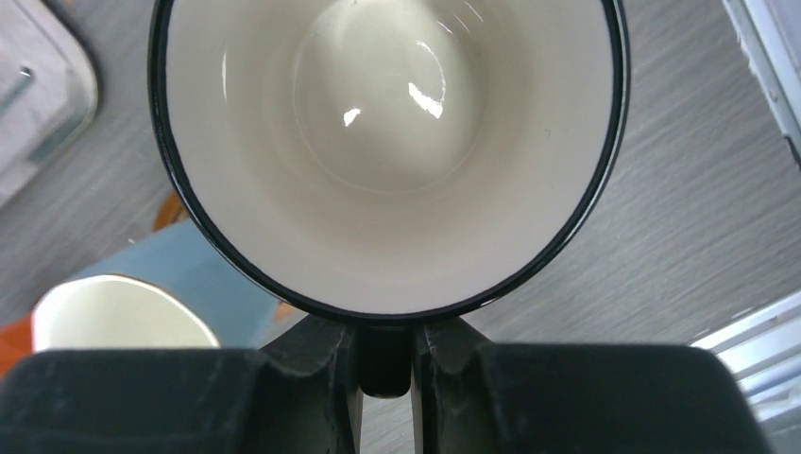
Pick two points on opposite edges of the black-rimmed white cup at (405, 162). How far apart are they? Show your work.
True span ≈ 9.3 cm
Edge pixels: (164, 162), (612, 162)
Span in pixels = 612 − 164 = 448 px
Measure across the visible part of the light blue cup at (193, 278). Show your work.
True span ≈ 7.3 cm
Edge pixels: (127, 248), (272, 314)
Span in pixels = √((272 − 127)² + (314 − 248)²) = 159 px
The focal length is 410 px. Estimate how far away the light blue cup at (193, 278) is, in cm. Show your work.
Depth = focal length × true span / span in pixels = 410 × 7.3 / 159 = 18.8 cm
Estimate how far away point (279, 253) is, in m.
0.095
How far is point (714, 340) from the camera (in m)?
0.285
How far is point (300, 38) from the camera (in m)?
0.136
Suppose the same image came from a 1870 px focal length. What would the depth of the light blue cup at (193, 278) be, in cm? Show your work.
Depth = focal length × true span / span in pixels = 1870 × 7.3 / 159 = 85.9 cm
